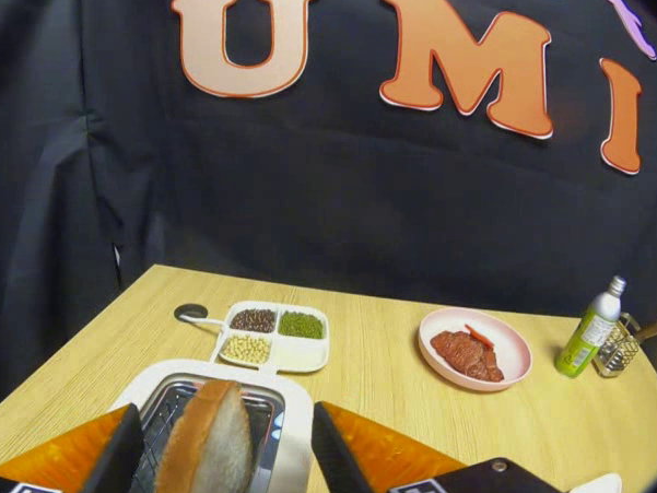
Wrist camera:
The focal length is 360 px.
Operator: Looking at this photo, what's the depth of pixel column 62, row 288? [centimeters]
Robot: Its depth is about 71.6 centimeters.
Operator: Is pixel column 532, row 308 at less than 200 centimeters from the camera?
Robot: Yes.
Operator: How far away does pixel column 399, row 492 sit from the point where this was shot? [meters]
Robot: 0.070 meters from the camera.
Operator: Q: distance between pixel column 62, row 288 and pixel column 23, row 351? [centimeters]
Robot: roughly 22.3 centimeters
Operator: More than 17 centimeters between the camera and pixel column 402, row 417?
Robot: Yes.
